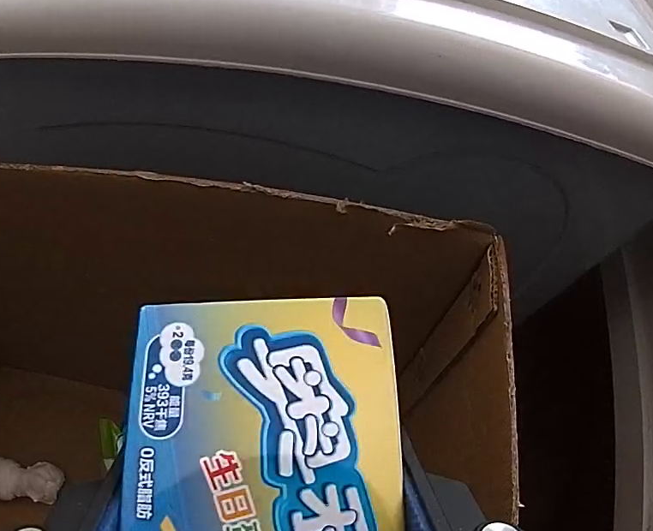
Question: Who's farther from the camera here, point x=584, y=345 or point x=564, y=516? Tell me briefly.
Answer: point x=584, y=345

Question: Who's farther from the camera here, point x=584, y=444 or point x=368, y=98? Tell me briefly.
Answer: point x=584, y=444

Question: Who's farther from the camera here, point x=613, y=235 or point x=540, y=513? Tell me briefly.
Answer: point x=540, y=513

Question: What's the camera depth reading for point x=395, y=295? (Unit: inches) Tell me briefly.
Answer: About 9.7 in from the camera.

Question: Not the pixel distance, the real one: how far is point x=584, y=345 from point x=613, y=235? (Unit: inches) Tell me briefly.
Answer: It's about 9.2 in.

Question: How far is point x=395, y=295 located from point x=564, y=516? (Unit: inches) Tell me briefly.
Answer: They're about 13.9 in apart.

